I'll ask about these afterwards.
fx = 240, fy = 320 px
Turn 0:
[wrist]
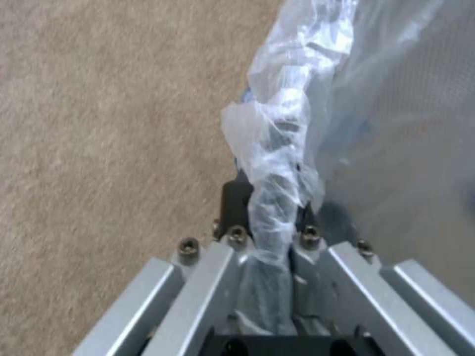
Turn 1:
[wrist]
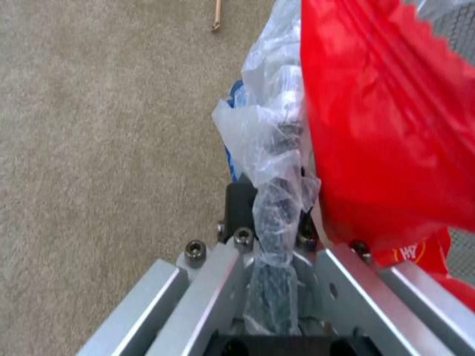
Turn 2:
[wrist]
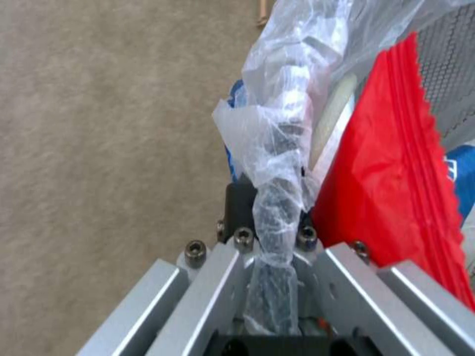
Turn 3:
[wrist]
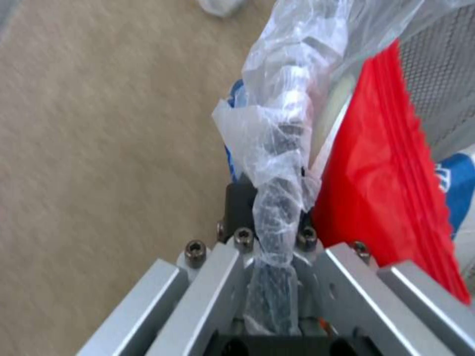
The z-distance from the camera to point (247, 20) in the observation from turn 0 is four hundred fifteen millimetres.
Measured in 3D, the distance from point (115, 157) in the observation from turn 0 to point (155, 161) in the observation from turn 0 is sixty-one millimetres.
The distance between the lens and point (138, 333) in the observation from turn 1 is sixty-five millimetres.
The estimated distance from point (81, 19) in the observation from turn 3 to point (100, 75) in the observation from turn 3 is one hundred five millimetres.
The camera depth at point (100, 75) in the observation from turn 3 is four hundred twenty-four millimetres.
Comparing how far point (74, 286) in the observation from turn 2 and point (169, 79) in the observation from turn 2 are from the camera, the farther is point (169, 79) in the observation from turn 2.
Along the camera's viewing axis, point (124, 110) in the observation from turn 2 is four hundred seventeen millimetres out.
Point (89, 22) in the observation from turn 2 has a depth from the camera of four hundred fifty-five millimetres.
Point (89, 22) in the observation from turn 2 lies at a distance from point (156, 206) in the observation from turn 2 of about three hundred nine millimetres.
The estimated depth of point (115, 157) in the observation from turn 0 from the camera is three hundred fifty-seven millimetres.
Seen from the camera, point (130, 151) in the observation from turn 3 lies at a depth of three hundred ninety-five millimetres.
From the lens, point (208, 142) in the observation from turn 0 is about three hundred seventy millimetres away.
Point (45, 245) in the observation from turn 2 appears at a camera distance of three hundred thirty-eight millimetres.
